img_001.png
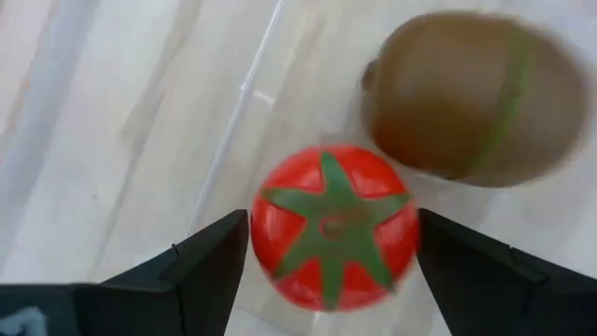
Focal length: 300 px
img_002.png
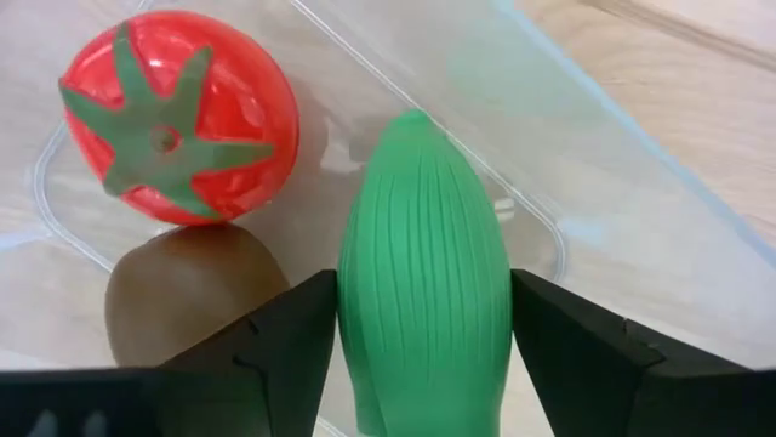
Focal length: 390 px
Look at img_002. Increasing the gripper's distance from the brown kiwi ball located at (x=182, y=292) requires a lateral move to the right.
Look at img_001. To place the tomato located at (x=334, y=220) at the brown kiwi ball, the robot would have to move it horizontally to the right in the image.
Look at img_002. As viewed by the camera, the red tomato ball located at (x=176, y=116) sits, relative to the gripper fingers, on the left.
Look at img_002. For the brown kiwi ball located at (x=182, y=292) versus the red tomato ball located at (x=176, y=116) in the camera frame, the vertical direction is down.
